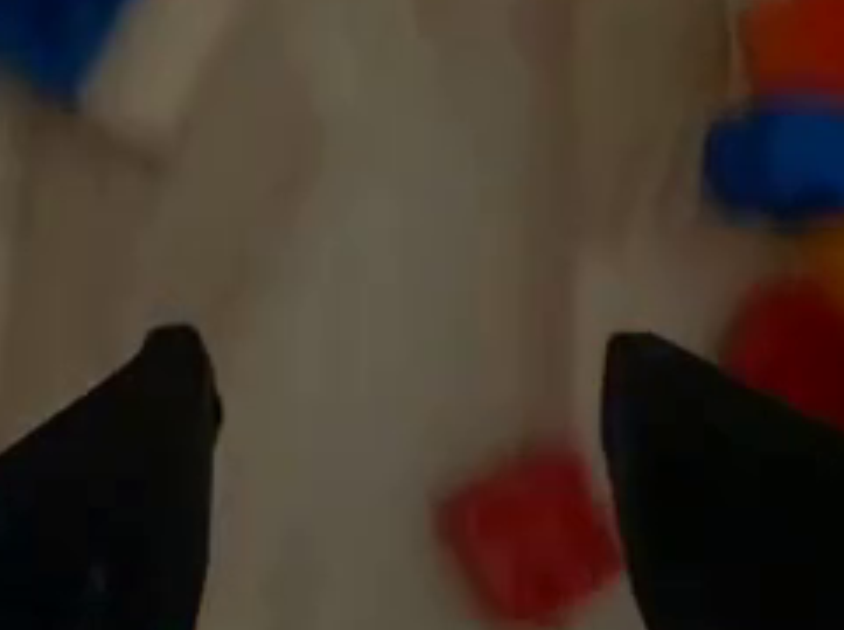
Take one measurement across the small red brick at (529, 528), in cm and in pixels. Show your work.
Actual span ≈ 3.4 cm
Edges: (495, 469), (573, 606)
Span in the image = √((573 − 495)² + (606 − 469)²) = 158 px
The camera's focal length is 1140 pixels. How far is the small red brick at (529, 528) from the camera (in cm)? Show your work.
Depth = focal length × actual span ÷ span in the image = 1140 × 3.4 ÷ 158 = 24.5 cm
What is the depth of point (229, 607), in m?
0.251
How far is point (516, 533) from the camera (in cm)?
25.1
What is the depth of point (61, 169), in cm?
26.6
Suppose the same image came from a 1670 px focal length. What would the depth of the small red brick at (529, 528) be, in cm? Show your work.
Depth = focal length × actual span ÷ span in the image = 1670 × 3.4 ÷ 158 = 35.9 cm
